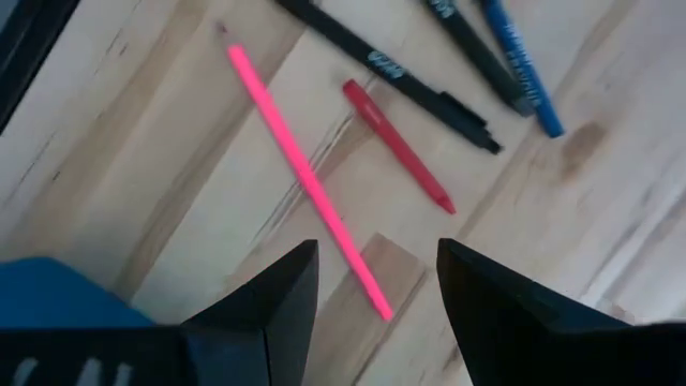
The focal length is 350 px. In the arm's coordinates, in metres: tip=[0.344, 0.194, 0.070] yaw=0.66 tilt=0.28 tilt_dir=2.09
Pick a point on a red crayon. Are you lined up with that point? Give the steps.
Red crayon: at (368, 108)
Going straight down, the gripper lands at: (363, 217)
Gap right in the image ~ 0.001 m
Gap up in the image ~ 0.055 m
Image right, in the arm's axes = (cos(yaw), sin(yaw)) = (cos(0.66), sin(0.66)) = (0.790, 0.613)
Image up, in the arm's axes = (-sin(yaw), cos(yaw)) = (-0.613, 0.790)
Move = gap right * image right + gap up * image up = 0.001 * (0.790, 0.613) + 0.055 * (-0.613, 0.790) = (-0.033, 0.044) m
Target = tip + move = (0.344, 0.194) + (-0.033, 0.044) = (0.311, 0.238) m
Distance to move = sqrt((-0.033)**2 + 0.044**2) = 0.055 m
Lined up (within 0.02 m)? 0.055 >= 0.02, so no
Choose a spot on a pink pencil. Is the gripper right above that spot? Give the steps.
Pink pencil: at (237, 54)
Going straight down, the gripper lands at: (363, 217)
Gap right in the image ~ -0.063 m
Gap up in the image ~ 0.080 m
Image right, in the arm's axes = (cos(yaw), sin(yaw)) = (cos(0.66), sin(0.66)) = (0.790, 0.613)
Image up, in the arm's axes = (-sin(yaw), cos(yaw)) = (-0.613, 0.790)
Move = gap right * image right + gap up * image up = -0.063 * (0.790, 0.613) + 0.080 * (-0.613, 0.790) = (-0.099, 0.025) m
Target = tip + move = (0.344, 0.194) + (-0.099, 0.025) = (0.245, 0.219) m
Distance to move = sqrt((-0.099)**2 + 0.025**2) = 0.102 m
Lined up (within 0.02 m)? 0.102 >= 0.02, so no
